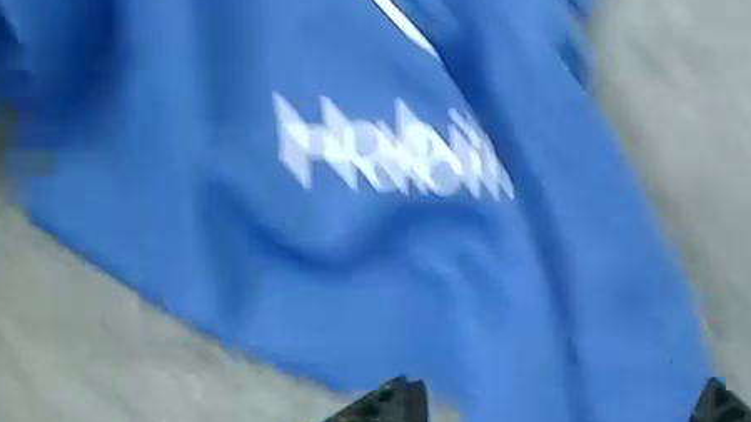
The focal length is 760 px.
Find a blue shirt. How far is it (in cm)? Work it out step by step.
Location: (367, 194)
Edges: (24, 198), (643, 198)
Size in the image = 643 - 24 = 619 px
True size ≈ 20.2 cm
Depth = focal length * true size / size in the image = 760 * 20.2 / 619 = 24.8 cm
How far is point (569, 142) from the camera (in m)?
0.257
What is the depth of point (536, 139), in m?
0.256
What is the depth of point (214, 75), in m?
0.242
